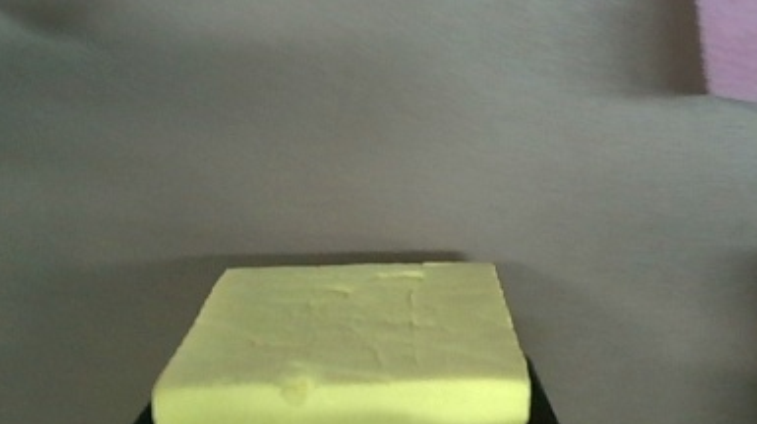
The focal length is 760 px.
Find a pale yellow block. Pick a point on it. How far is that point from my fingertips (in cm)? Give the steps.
Where the fingertips would meet: pixel (355, 385), depth ≈ 16.4 cm
Pale yellow block: pixel (343, 405), depth ≈ 12.1 cm
Ahead = object depth - fingertip depth = 12.1 - 16.4 = -4.3 cm
Right of the fingertips ≈ 0.1 cm
Down from the fingertips ≈ -1.3 cm
Straight-line distance = √(ahead² + right² + down²) = √((-4.3)² + 0.1² + (-1.3)²) = 4.5 cm
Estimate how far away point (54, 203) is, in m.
0.186
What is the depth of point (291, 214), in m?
0.187
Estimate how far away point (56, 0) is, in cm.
18.1
